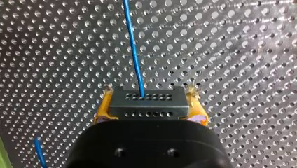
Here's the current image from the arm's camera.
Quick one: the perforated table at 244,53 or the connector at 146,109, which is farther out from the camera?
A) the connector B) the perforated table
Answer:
B)
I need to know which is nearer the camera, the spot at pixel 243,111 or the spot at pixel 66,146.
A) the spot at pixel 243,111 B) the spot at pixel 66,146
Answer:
A)
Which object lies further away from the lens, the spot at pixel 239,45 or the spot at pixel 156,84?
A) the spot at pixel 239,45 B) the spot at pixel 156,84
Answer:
B)
